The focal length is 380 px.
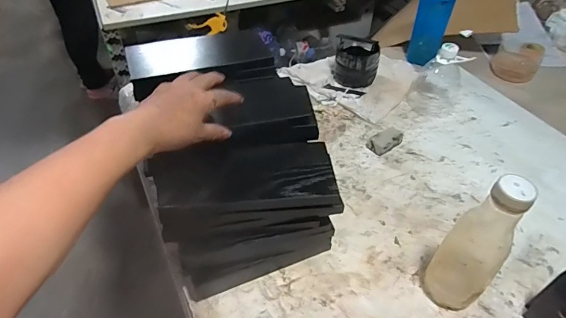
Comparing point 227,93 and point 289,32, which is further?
point 289,32

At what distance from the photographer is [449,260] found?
0.497 m

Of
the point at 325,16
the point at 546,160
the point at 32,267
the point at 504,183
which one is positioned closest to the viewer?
the point at 32,267

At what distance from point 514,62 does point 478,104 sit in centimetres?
20.3

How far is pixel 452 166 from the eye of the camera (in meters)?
0.755

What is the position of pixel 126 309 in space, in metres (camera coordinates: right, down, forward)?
(-0.612, 0.588, 1.495)

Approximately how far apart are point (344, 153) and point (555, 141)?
1.510 feet

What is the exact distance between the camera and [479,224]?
0.444 metres

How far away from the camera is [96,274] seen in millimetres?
1535

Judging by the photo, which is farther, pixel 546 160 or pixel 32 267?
pixel 546 160

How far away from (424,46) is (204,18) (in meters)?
0.748

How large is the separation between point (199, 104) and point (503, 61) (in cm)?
92.2

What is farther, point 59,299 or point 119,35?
point 59,299

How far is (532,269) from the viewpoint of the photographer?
598 mm

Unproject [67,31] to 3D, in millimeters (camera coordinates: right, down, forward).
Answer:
(-1226, -725, 2170)

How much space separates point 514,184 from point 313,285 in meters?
0.297

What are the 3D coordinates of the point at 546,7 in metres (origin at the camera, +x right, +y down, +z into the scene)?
(0.811, -0.466, 1.175)

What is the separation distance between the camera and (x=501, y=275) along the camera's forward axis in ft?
1.908

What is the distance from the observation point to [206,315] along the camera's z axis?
0.524 m

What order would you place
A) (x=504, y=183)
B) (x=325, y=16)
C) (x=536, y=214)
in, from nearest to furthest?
(x=504, y=183) < (x=536, y=214) < (x=325, y=16)

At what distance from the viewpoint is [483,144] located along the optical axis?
80.8 cm

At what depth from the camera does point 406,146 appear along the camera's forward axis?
0.789 meters

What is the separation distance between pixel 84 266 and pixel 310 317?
133.3cm
